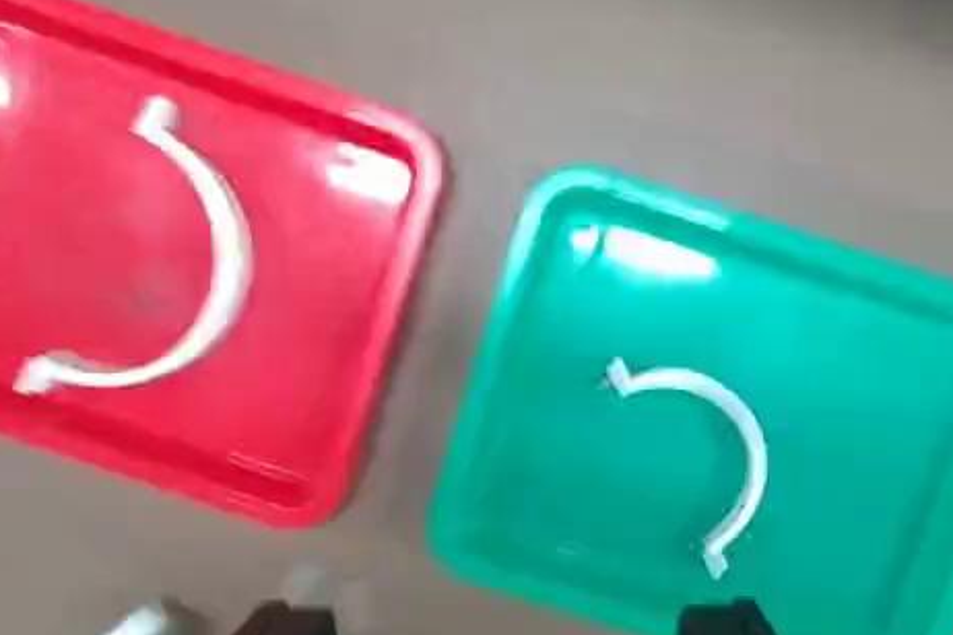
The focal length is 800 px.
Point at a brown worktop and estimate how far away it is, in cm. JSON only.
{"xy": [518, 69], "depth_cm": 48.3}
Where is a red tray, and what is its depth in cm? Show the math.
Position in the image: (320, 442)
Edges: (55, 452), (193, 42)
Span in pixels = sqrt((193 - 55)**2 + (452 - 42)**2) = 433 px
True span ~ 26.3 cm
Distance = focal length * true span / span in pixels = 800 * 26.3 / 433 = 48.6 cm
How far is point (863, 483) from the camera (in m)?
0.509
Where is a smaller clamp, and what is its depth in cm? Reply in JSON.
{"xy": [747, 442], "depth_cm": 50.1}
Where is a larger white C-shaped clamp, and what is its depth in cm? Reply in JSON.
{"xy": [232, 256], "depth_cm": 49.6}
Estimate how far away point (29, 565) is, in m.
0.524
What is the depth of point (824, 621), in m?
0.520
